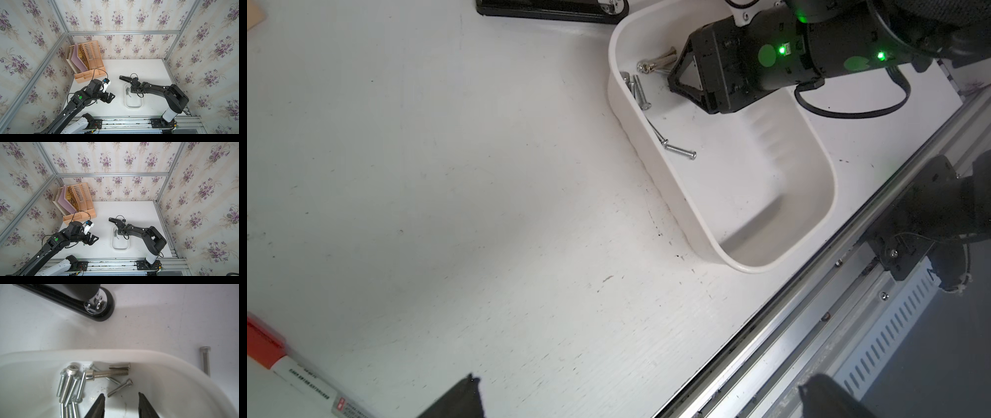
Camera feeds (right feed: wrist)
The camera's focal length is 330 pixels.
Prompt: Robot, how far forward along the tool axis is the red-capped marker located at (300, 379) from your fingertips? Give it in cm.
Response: 8.9cm

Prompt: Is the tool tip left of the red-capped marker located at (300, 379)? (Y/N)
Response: N

